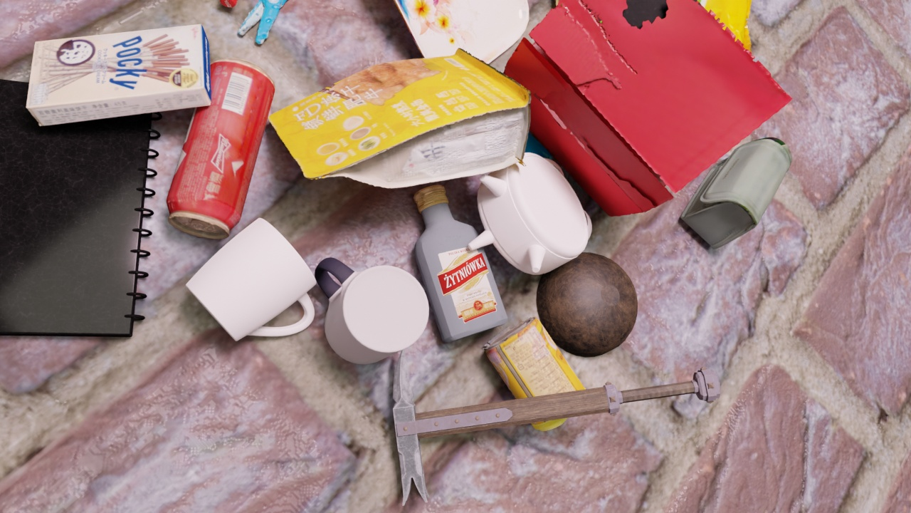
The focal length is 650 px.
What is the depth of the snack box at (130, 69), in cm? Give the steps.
Edges: (28, 85), (209, 65)
Physical size ≈ 16.6 cm
Apparent size = √((209 − 28)² + (85 − 65)²) = 182 px
Depth = focal length × physical size ÷ apparent size = 650 × 16.6 ÷ 182 = 59.3 cm
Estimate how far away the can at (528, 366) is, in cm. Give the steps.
Edges: (505, 332), (564, 422)
Physical size ≈ 11.2 cm
Apparent size = √((564 − 505)² + (422 − 332)²) = 108 px
Depth = focal length × physical size ÷ apparent size = 650 × 11.2 ÷ 108 = 67.4 cm
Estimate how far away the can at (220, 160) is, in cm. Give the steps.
Edges: (245, 62), (195, 236)
Physical size ≈ 17.3 cm
Apparent size = √((245 − 195)² + (236 − 62)²) = 181 px
Depth = focal length × physical size ÷ apparent size = 650 × 17.3 ÷ 181 = 62.1 cm
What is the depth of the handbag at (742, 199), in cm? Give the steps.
Edges: (776, 138), (704, 241)
Physical size ≈ 15.8 cm
Apparent size = √((776 − 704)² + (241 − 138)²) = 126 px
Depth = focal length × physical size ÷ apparent size = 650 × 15.8 ÷ 126 = 81.5 cm
